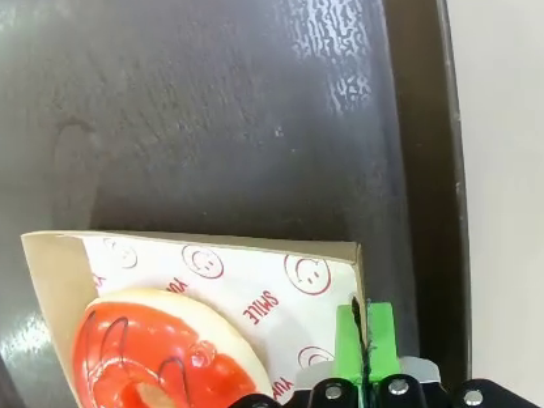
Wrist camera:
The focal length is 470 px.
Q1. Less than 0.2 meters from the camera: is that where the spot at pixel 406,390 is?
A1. Yes

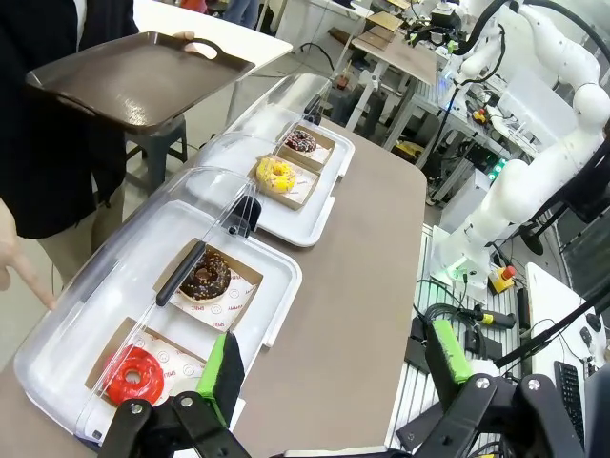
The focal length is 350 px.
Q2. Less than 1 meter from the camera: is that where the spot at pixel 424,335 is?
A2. Yes

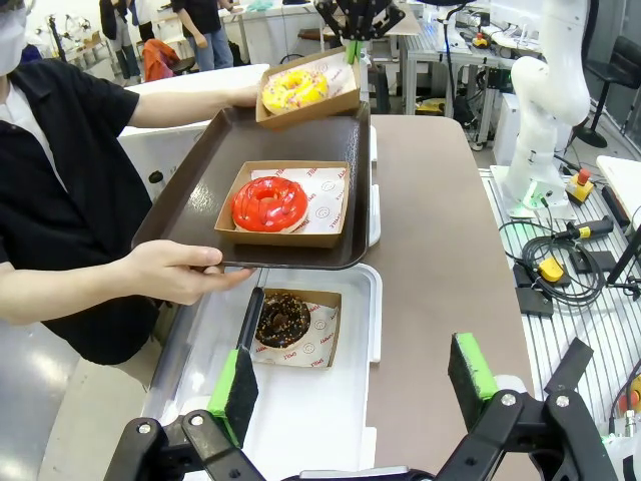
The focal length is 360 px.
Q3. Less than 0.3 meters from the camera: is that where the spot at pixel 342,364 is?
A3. No

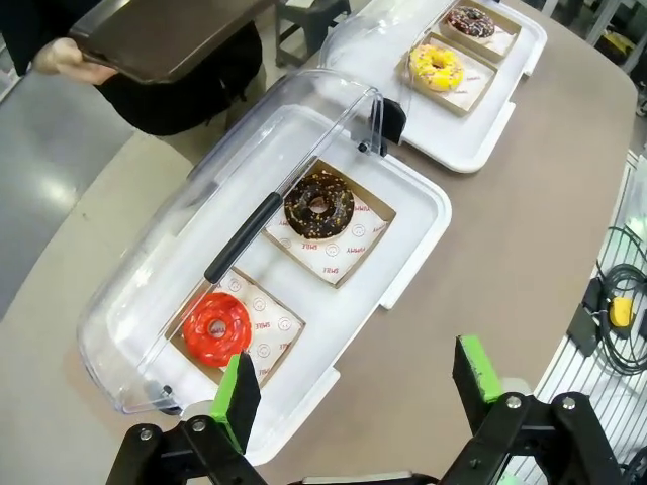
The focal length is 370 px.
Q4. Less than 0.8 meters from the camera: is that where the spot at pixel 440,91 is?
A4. Yes

